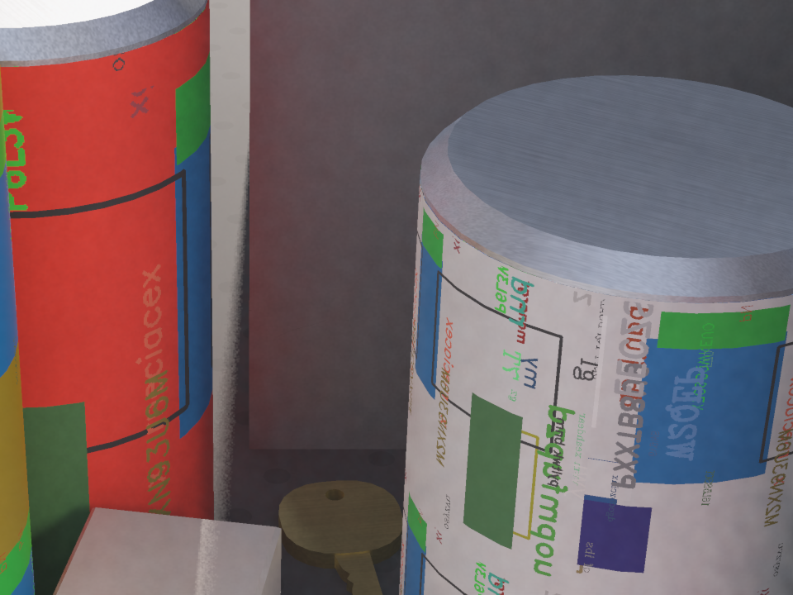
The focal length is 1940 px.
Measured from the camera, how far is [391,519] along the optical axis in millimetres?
397

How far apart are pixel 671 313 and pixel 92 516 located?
4.75 inches

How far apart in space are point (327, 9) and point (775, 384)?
0.134 m

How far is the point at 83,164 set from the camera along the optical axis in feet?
1.044

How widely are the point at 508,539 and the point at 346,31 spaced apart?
120mm

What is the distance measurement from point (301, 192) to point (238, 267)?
10.5cm

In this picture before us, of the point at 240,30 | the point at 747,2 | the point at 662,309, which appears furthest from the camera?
the point at 240,30

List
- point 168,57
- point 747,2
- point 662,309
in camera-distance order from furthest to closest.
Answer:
1. point 747,2
2. point 168,57
3. point 662,309

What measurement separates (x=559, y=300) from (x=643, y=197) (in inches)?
0.95

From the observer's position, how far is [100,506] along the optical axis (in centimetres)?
35.2

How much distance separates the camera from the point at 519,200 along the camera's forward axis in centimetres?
28.8

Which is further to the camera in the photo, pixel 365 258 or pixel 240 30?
pixel 240 30

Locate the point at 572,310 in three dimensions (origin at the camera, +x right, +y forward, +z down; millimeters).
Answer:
(25, 277, 2)

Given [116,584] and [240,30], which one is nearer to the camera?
[116,584]

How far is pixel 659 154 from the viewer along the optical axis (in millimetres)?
304

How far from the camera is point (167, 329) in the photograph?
0.345 m

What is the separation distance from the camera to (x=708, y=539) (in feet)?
0.964

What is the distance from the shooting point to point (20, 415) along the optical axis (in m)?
0.306

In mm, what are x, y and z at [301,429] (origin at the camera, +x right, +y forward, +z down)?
(-21, 422, 29)

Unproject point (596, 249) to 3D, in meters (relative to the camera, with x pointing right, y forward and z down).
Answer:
(0.028, 0.276, -0.007)

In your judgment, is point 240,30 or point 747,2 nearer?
point 747,2

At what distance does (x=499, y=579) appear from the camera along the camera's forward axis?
0.306 metres

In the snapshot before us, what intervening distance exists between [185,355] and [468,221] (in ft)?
0.280
